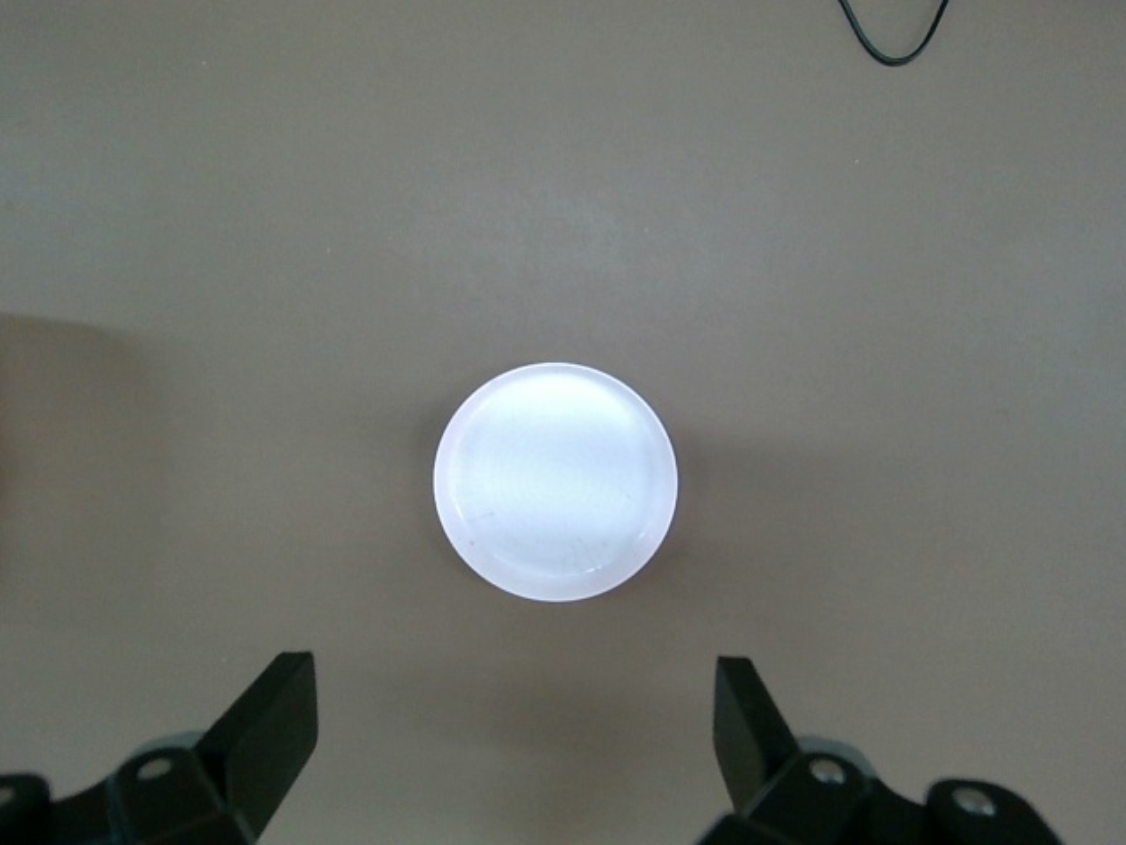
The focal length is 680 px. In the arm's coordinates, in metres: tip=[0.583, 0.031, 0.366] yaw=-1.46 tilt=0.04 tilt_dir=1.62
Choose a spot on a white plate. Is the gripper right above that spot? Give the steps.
White plate: at (556, 462)
Where the gripper would land: (569, 448)
Error right in the image ≈ -0.010 m
Error up in the image ≈ -0.011 m
Image right, in the arm's axes = (cos(yaw), sin(yaw)) = (cos(-1.46), sin(-1.46)) = (0.111, -0.994)
Image up, in the arm's axes = (-sin(yaw), cos(yaw)) = (0.994, 0.111)
Move = error right * image right + error up * image up = -0.010 * (0.111, -0.994) + (-0.011) * (0.994, 0.111) = (-0.012, 0.009) m
Goal = tip + move = (0.583, 0.031) + (-0.012, 0.009) = (0.571, 0.040) m
Length of the move = sqrt((-0.012)^2 + 0.009^2) = 0.015 m
Lined up (within 0.02 m)? 0.015 < 0.02, so yes
